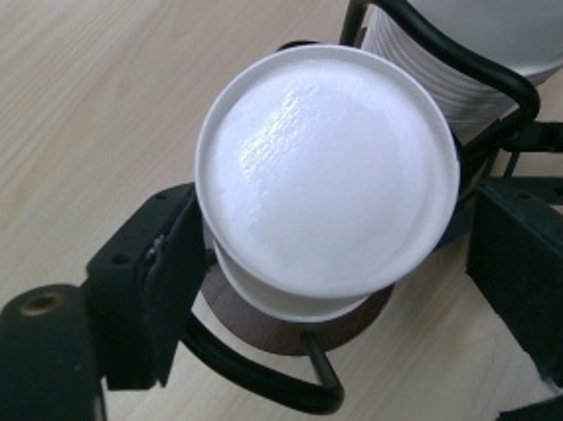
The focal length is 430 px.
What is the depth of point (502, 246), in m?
0.087
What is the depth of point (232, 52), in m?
0.263
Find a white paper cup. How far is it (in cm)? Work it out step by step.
Position in the image: (326, 167)
Edges: (255, 64), (388, 286)
Span in pixels = √((388 - 255)² + (286 - 64)²) = 259 px
True span ≈ 5.9 cm
Depth = focal length · true span / span in pixels = 430 · 5.9 / 259 = 9.8 cm
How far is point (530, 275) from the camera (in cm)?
7.8
